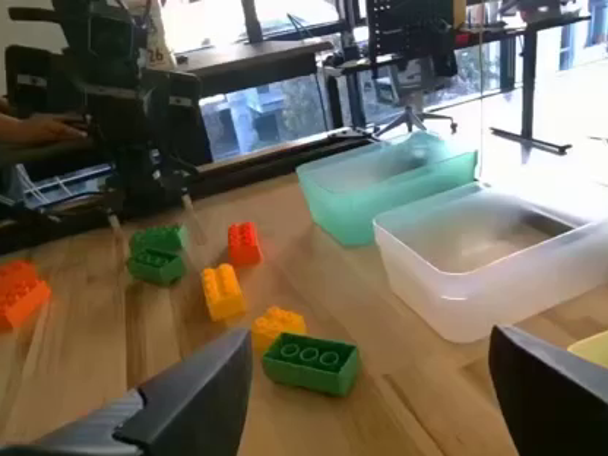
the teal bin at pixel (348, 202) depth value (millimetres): 482
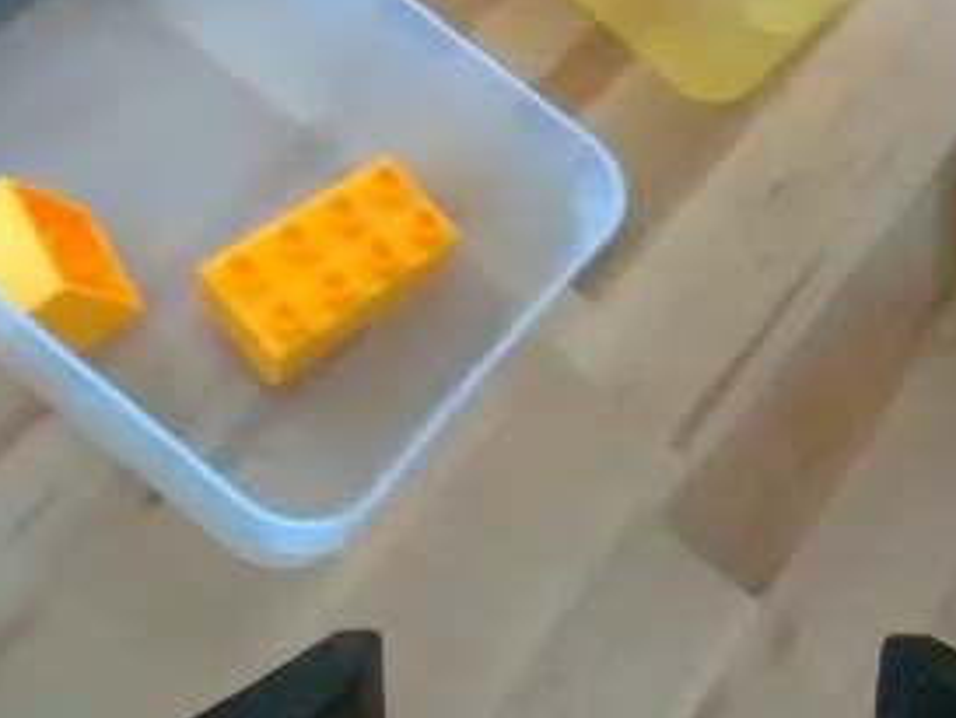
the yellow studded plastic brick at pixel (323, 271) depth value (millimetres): 295
